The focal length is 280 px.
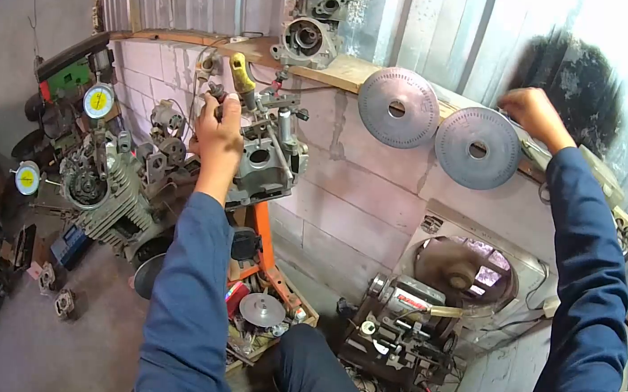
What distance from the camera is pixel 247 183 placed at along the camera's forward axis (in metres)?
0.46

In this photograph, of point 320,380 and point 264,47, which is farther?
point 264,47

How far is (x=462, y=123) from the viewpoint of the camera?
1.418 ft

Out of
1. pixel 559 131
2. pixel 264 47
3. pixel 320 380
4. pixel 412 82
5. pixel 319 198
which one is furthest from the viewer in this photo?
pixel 319 198

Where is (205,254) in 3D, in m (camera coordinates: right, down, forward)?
(-0.126, 0.065, 0.295)

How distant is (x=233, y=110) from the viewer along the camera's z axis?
1.091 feet

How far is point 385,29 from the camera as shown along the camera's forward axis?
1.973ft

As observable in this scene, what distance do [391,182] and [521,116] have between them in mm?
400

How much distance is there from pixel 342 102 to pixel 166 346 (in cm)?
63.3

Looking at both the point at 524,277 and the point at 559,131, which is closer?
the point at 559,131

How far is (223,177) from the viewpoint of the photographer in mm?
342

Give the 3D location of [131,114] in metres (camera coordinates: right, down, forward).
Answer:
(-1.536, -0.677, 1.849)

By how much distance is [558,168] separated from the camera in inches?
11.70

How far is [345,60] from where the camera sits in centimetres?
64.7

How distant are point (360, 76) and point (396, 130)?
0.483ft

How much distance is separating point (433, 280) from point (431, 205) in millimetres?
327

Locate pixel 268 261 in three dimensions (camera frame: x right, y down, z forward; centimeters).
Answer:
(-14.7, 20.6, 85.5)

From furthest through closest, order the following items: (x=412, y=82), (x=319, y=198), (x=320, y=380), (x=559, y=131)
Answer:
1. (x=319, y=198)
2. (x=320, y=380)
3. (x=412, y=82)
4. (x=559, y=131)

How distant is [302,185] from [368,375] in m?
0.72

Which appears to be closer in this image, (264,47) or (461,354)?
(264,47)

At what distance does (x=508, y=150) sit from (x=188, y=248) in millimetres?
521

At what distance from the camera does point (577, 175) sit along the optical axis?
258mm

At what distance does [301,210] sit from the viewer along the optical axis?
104.7 centimetres
